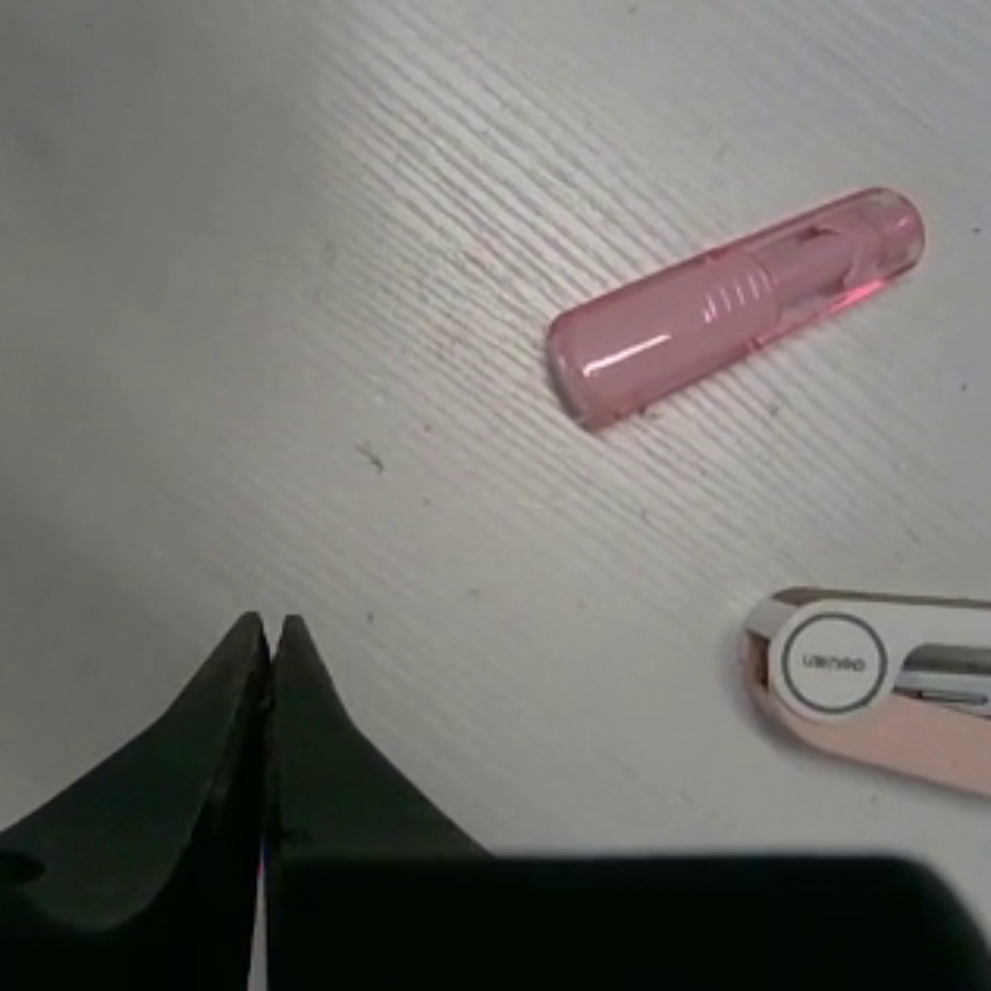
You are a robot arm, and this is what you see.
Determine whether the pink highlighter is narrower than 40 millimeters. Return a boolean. true
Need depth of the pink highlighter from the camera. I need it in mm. 269
